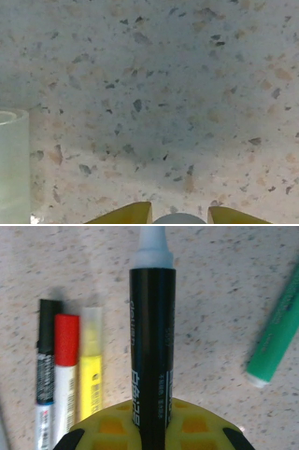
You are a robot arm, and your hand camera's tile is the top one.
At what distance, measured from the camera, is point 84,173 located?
4.44 inches

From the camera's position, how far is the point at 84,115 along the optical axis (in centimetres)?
10.7

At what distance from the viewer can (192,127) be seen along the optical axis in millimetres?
106

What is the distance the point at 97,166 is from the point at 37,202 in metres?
0.023

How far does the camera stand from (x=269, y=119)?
0.104 metres

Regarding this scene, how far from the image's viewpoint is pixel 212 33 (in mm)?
97

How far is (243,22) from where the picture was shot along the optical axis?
0.314ft

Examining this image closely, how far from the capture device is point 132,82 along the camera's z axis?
0.337ft

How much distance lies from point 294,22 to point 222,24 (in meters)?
0.020

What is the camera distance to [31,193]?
0.381 feet

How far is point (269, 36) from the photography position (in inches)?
3.79

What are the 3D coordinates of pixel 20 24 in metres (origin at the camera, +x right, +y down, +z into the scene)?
(-0.035, -0.024, 0.100)

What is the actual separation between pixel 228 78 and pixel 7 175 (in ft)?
0.238

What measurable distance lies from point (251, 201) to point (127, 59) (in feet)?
0.190

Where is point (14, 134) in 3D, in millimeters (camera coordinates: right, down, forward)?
(-39, 7, 110)

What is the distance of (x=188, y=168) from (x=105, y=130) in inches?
1.07

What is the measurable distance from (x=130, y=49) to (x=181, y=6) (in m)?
0.018

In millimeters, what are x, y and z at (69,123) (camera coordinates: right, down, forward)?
(-23, 3, 108)
